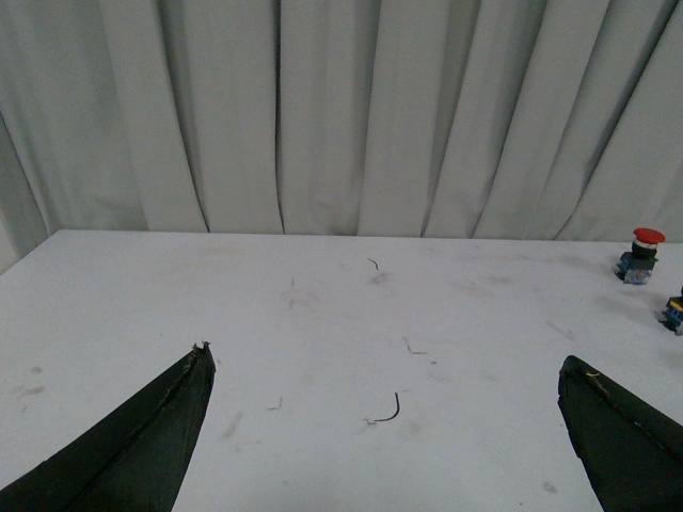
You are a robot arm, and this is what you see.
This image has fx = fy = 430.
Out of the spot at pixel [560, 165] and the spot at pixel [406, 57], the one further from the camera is the spot at pixel [560, 165].
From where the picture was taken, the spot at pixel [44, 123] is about 0.574m away.
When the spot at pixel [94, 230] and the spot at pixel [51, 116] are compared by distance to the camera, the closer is the spot at pixel [51, 116].
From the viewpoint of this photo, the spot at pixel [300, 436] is 0.375m away.
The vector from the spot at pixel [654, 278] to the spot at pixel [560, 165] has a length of 0.218m.
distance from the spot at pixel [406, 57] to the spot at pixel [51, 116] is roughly 0.477m
